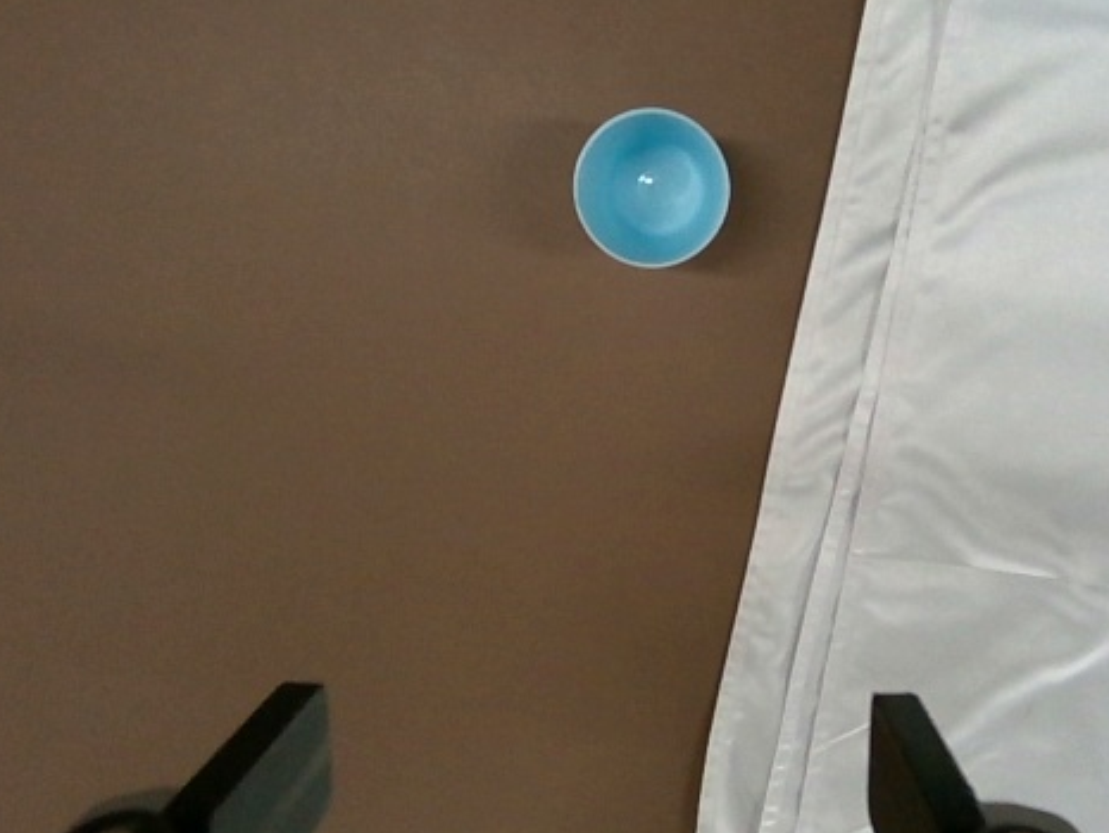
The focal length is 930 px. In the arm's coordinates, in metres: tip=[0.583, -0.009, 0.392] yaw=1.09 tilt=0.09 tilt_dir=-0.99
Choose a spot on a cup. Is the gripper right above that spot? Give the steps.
Cup: at (653, 186)
Spot straight below the gripper: (671, 381)
Error right in the image ≈ -0.008 m
Error up in the image ≈ 0.113 m
Image right, in the arm's axes = (cos(yaw), sin(yaw)) = (cos(1.09), sin(1.09)) = (0.462, 0.887)
Image up, in the arm's axes = (-sin(yaw), cos(yaw)) = (-0.887, 0.462)
Move = error right * image right + error up * image up = -0.008 * (0.462, 0.887) + 0.113 * (-0.887, 0.462) = (-0.104, 0.045) m
Goal = tip + move = (0.583, -0.009) + (-0.104, 0.045) = (0.479, 0.036) m
Length of the move = sqrt((-0.104)^2 + 0.045^2) = 0.113 m
Lined up (within 0.02 m)? 0.113 >= 0.02, so no
